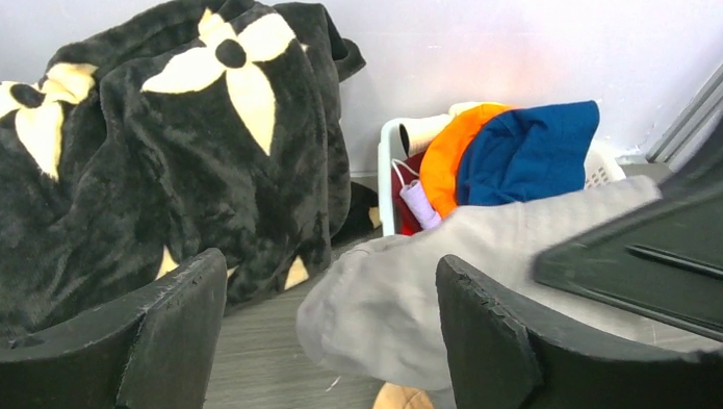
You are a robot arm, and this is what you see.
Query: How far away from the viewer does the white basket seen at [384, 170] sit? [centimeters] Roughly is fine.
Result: 61 centimeters.
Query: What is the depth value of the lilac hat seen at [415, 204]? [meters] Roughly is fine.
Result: 0.56 meters.
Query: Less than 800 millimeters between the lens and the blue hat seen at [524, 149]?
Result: Yes.
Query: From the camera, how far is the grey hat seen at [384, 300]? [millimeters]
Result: 213 millimeters.
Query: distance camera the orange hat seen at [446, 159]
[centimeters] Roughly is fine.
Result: 65 centimeters.
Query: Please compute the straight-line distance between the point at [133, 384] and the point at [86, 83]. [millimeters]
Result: 392 millimeters.
